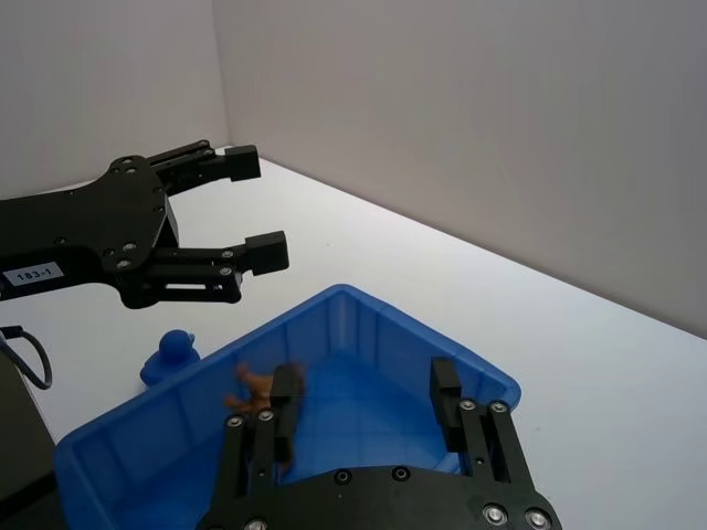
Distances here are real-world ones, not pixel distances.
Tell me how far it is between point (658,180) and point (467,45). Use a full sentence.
In the real scene, point (658,180) and point (467,45) are separated by 9.8 inches, point to point.
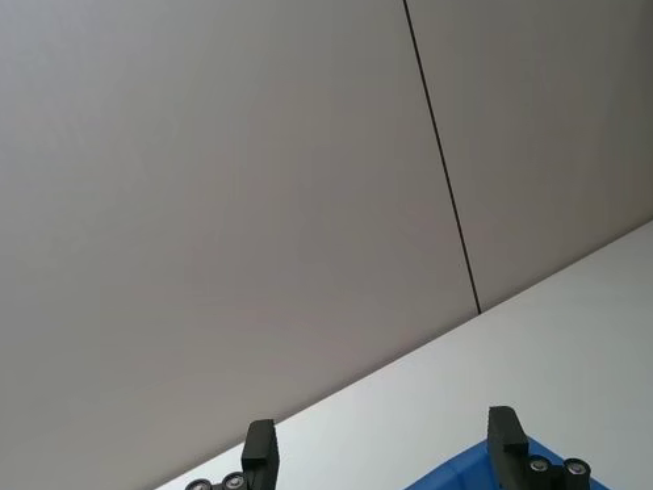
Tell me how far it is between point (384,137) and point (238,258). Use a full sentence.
In the real scene, point (384,137) and point (238,258) are separated by 8.1 inches, point to point.
